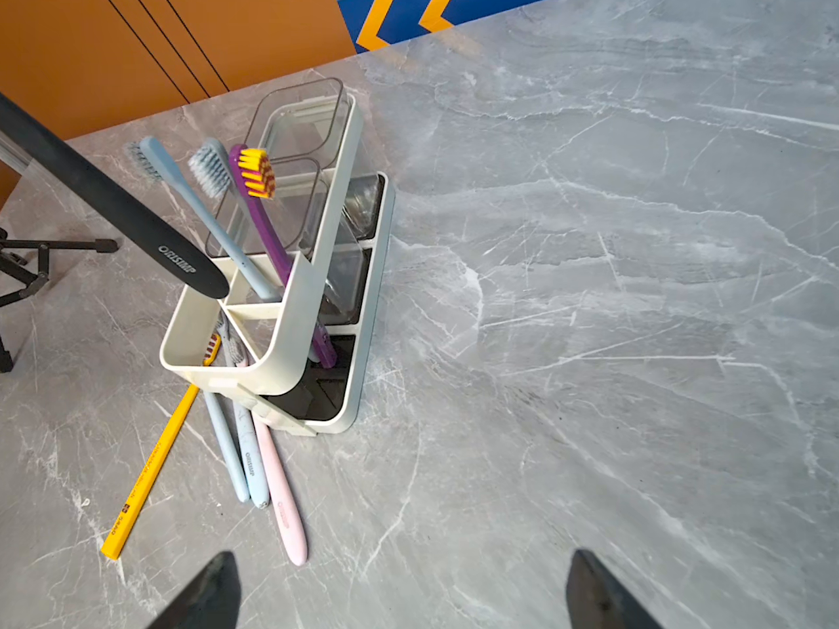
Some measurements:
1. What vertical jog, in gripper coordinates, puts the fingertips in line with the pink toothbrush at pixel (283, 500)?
down by 155 mm
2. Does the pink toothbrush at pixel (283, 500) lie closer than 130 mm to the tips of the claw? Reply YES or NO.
NO
